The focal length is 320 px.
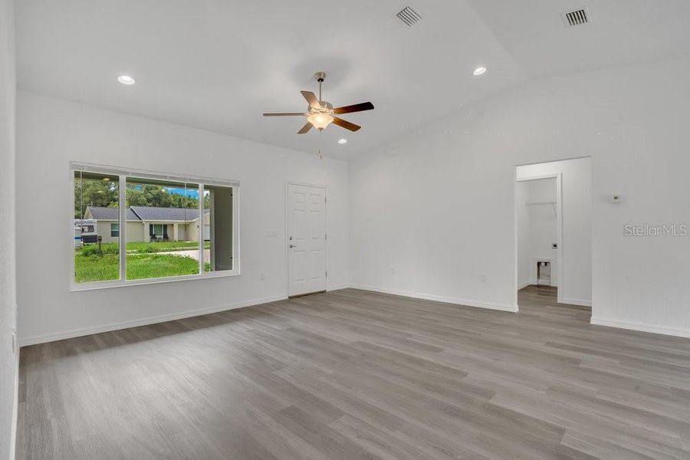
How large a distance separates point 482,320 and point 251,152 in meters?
4.60

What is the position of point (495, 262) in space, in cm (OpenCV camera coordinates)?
(244, 53, 525)

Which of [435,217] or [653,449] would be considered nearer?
[653,449]

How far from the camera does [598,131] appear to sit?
440 centimetres

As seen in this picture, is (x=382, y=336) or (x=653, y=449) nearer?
(x=653, y=449)

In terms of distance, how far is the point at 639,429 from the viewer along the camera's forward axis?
2121mm

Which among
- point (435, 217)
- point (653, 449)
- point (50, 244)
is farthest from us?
point (435, 217)

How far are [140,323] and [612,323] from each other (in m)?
6.37

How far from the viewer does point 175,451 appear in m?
1.95

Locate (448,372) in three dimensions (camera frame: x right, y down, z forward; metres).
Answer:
(0.95, 1.30, 2.98)

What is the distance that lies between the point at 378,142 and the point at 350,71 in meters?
2.62

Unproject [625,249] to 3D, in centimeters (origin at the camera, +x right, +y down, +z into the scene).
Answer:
(368, 26, 426)

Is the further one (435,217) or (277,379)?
(435,217)

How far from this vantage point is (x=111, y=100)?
4.02 metres

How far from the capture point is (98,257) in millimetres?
4227

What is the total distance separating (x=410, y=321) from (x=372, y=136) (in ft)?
11.6

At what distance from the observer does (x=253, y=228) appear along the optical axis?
570 centimetres

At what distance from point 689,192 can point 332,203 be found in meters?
5.46

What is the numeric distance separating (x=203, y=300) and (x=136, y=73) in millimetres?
3215

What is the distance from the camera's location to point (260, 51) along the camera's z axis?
3.49m

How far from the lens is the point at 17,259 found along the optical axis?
357 cm

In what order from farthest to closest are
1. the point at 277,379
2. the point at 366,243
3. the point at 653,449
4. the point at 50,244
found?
1. the point at 366,243
2. the point at 50,244
3. the point at 277,379
4. the point at 653,449

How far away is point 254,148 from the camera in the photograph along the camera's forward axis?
571 cm
